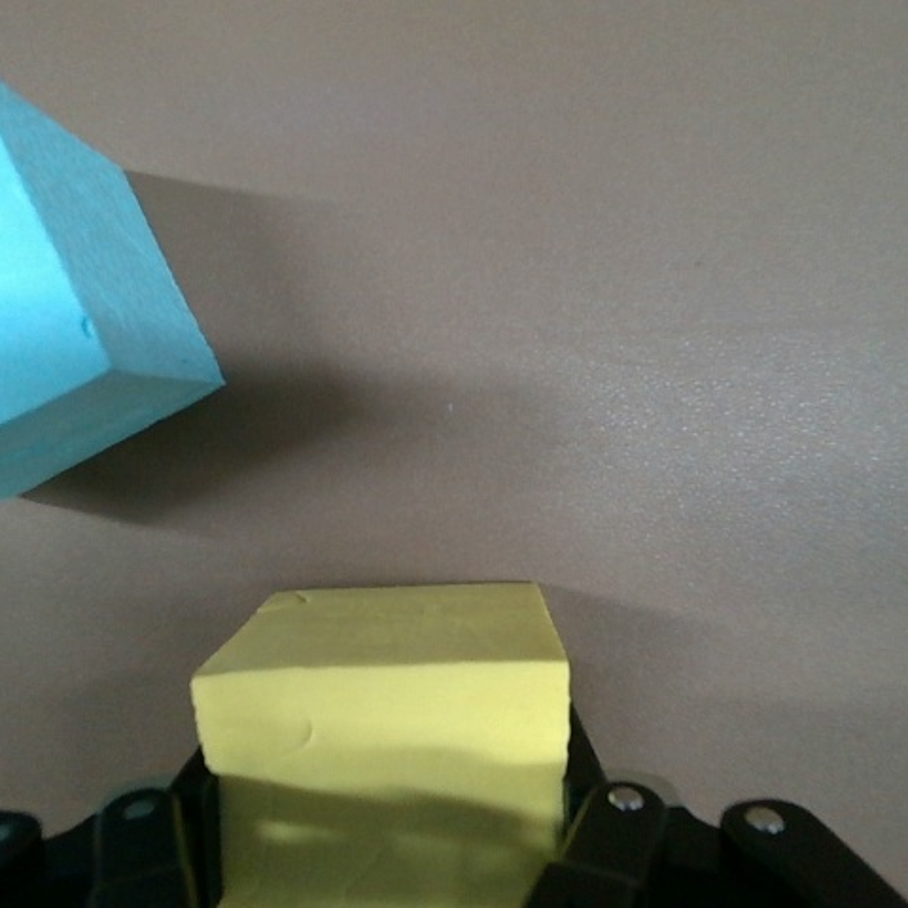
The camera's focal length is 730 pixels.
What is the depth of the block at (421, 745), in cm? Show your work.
True size ≈ 6.0 cm
Endpoints: (203, 745), (566, 745)
Size in the image = 566 − 203 = 363 px
Depth = focal length × true size ÷ size in the image = 730 × 6.0 ÷ 363 = 12.1 cm
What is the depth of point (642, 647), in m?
0.18
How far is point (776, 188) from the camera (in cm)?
17.2
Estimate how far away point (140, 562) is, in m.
0.18
